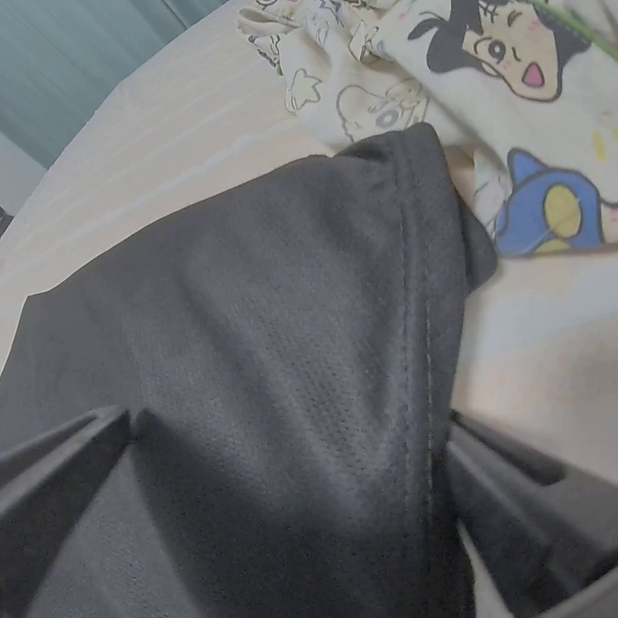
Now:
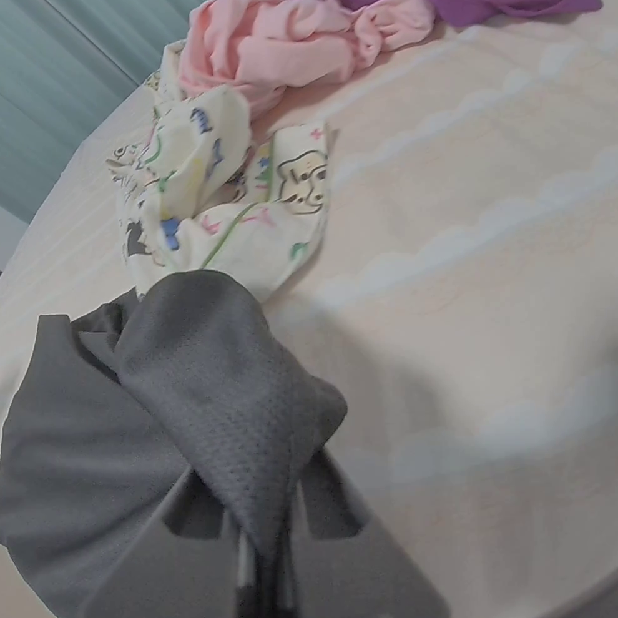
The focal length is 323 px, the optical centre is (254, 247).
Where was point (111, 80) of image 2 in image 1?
[158, 23]
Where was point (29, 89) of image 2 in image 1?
[67, 25]
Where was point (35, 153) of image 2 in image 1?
[65, 96]
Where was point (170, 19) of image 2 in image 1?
out of view
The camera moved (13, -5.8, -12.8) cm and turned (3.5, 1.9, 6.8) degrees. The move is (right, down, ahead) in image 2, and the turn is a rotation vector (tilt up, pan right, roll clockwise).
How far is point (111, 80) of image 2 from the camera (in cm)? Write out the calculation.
Match in image 1: (158, 23)
Lens distortion: too large to triangulate
Estimated depth: about 152.7 cm
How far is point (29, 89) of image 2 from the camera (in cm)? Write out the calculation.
Match in image 1: (67, 25)
Lens distortion: too large to triangulate
Estimated depth: about 151.5 cm
